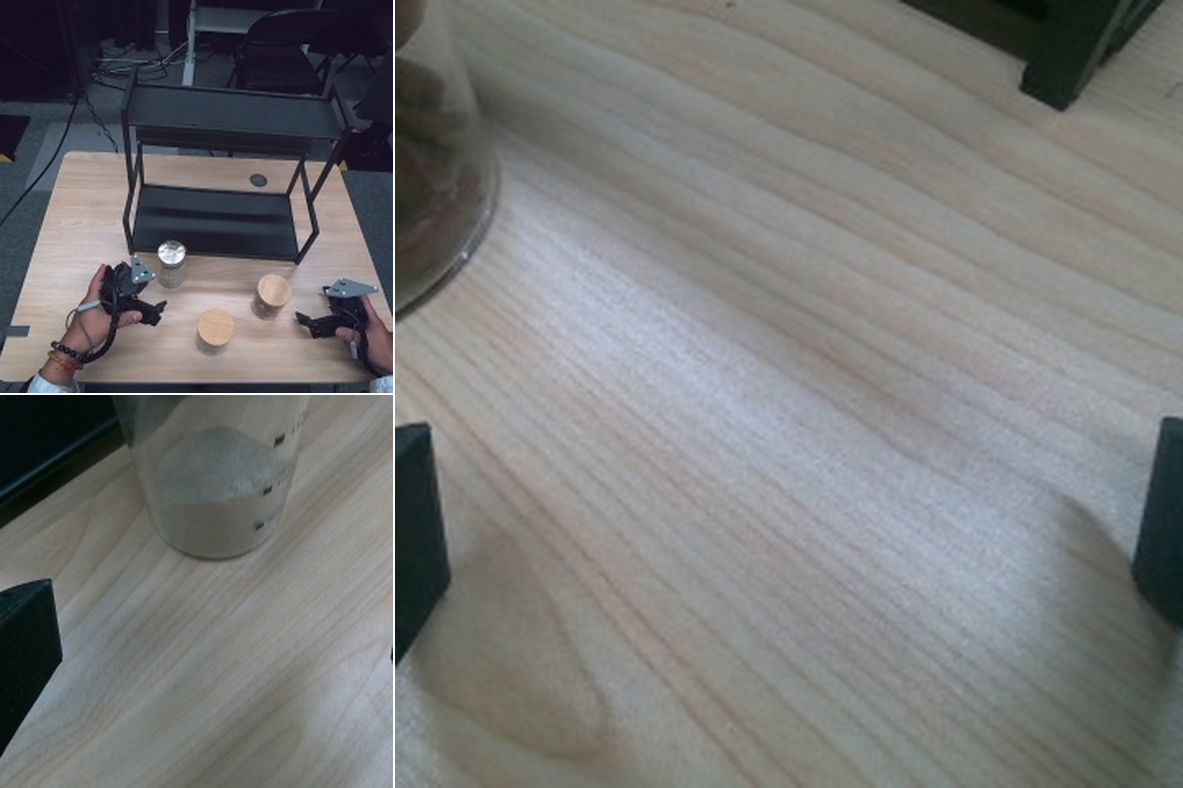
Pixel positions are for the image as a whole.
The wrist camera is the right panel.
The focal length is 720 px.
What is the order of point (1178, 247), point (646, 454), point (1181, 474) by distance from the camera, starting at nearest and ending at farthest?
point (1181, 474), point (646, 454), point (1178, 247)

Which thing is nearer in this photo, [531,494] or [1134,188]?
[531,494]

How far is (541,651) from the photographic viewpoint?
0.089 m

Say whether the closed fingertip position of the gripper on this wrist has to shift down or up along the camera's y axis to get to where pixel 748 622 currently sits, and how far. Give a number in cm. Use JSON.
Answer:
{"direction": "down", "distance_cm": 2.3}

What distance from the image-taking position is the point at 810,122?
13.5 cm

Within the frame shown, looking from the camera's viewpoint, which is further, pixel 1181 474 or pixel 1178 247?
pixel 1178 247

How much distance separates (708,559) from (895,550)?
0.025 metres

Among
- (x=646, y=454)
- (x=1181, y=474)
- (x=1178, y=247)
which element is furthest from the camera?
(x=1178, y=247)

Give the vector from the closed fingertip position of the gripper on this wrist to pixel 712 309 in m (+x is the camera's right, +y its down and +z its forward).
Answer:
(-0.010, -0.020, 0.002)

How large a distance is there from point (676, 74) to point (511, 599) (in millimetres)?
103

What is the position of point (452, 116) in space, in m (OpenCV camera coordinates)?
(-0.052, -0.043, 0.105)

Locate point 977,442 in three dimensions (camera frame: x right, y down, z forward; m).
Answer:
(0.027, 0.007, 0.107)

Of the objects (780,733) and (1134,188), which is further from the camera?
(1134,188)

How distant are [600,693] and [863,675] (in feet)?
0.108

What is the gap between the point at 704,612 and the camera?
0.093 meters

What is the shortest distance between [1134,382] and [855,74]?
0.256ft

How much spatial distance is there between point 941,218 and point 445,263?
8.4 centimetres

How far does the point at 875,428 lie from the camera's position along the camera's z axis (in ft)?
0.352

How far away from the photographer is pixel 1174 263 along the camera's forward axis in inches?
4.95

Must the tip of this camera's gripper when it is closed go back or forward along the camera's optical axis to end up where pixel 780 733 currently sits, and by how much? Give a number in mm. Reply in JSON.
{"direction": "back", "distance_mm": 26}

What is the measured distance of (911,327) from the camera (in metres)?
0.116

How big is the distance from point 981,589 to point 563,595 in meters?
0.055

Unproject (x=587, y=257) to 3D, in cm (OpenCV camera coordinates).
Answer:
(-3.4, -2.3, 11.7)

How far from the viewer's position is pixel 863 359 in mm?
112

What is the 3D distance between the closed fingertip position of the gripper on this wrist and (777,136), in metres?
0.058

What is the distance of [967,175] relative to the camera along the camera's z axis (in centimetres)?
13.2

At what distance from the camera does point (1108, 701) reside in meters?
0.093
